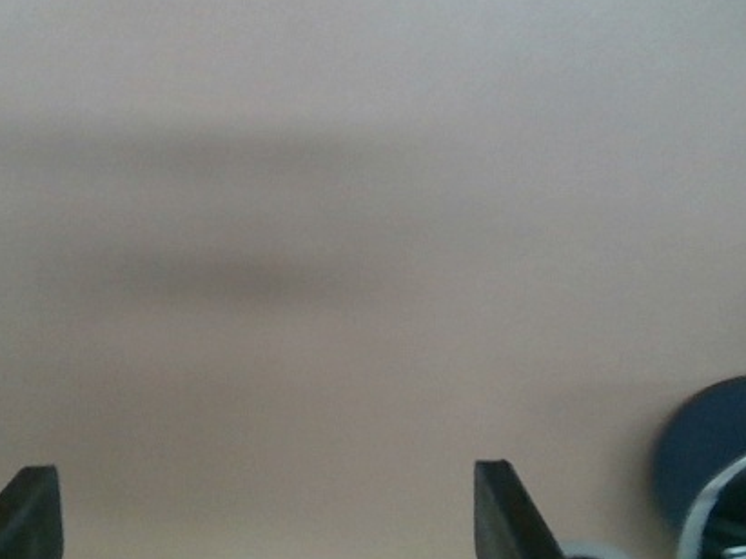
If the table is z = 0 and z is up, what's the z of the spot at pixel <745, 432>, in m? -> 0.064 meters.
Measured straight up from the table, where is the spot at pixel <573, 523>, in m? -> 0.000 meters.
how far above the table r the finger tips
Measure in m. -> 0.352 meters.
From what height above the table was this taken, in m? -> 0.493 meters.
